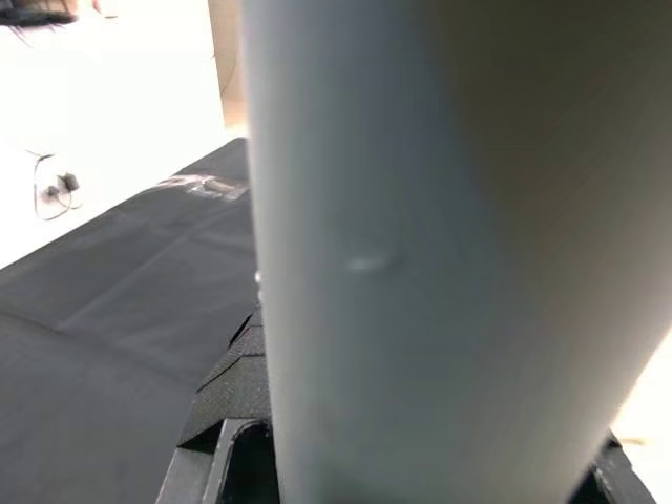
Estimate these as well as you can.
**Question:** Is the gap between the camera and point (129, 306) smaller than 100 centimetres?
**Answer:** Yes.

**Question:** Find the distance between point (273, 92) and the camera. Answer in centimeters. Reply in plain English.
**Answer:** Roughly 4.4 centimetres from the viewpoint.

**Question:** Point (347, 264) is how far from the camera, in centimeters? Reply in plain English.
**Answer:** It's 4.7 centimetres away.

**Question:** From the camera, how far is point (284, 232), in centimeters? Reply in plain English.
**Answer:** Its depth is about 4.9 centimetres.

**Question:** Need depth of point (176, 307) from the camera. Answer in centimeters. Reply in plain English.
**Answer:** Looks like 47.3 centimetres.

